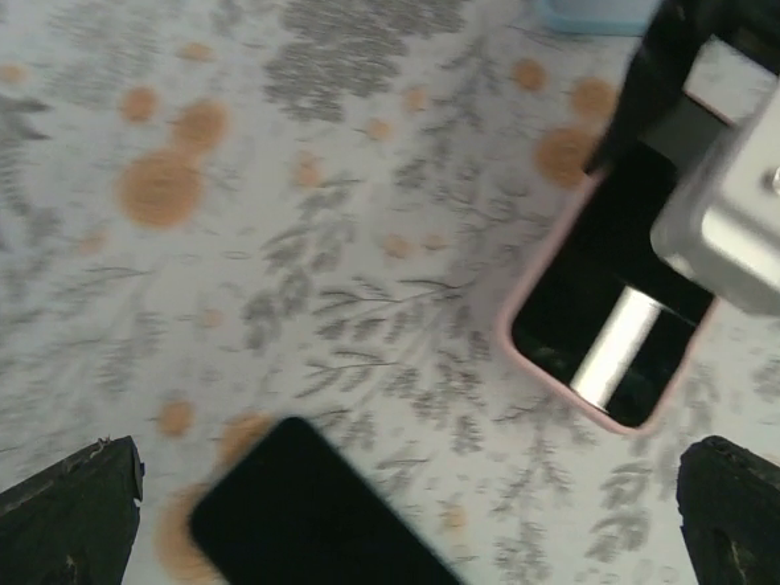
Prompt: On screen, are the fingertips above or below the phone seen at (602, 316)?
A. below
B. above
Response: A

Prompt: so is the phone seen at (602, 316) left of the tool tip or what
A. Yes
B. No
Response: B

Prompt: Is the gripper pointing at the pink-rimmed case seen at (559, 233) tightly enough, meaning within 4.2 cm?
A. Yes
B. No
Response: B

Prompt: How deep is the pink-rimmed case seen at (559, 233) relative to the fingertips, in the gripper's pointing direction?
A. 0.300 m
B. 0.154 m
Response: B

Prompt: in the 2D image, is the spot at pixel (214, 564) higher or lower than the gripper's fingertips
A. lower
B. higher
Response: A

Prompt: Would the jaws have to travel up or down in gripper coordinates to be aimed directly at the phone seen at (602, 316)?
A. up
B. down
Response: B

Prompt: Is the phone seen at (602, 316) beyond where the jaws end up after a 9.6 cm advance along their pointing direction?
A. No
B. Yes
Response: B

